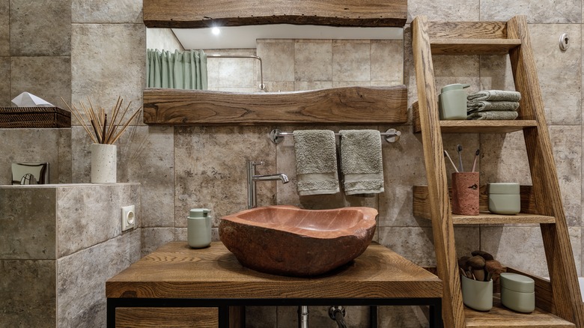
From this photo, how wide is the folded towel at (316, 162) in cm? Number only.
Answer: 13.0
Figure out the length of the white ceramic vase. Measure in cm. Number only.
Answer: 12.0
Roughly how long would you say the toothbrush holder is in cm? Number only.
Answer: 12.5
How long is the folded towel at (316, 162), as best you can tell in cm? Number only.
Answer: 20.7
